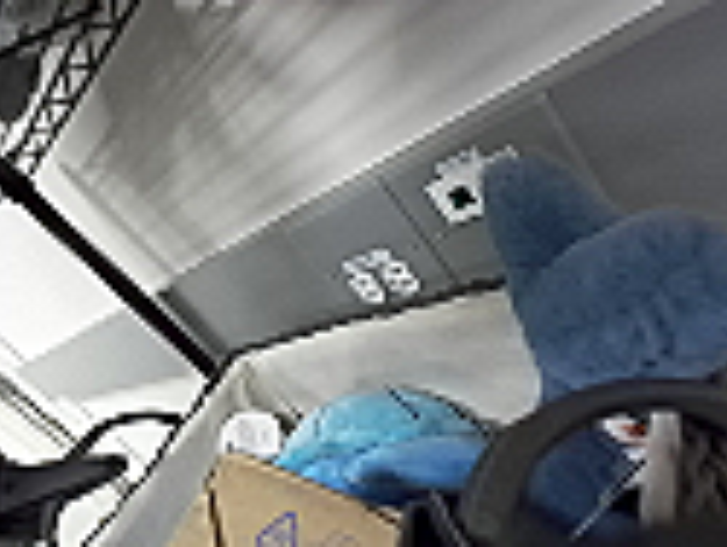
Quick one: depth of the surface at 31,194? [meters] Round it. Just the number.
0.58
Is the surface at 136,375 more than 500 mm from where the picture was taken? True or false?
true
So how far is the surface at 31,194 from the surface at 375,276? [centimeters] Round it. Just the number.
43
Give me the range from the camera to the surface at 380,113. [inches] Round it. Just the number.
15
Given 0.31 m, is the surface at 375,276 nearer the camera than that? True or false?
false
